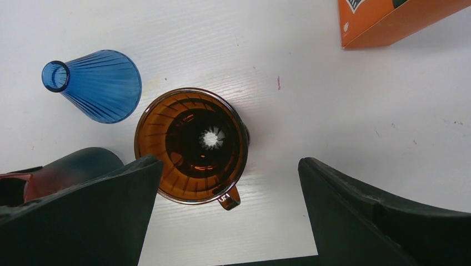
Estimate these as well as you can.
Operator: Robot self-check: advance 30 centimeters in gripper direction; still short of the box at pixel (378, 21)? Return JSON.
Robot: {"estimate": false}
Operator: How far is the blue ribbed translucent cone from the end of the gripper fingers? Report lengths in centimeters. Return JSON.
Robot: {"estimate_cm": 20.1}
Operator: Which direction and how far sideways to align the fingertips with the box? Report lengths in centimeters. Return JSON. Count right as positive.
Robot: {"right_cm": 12.2}
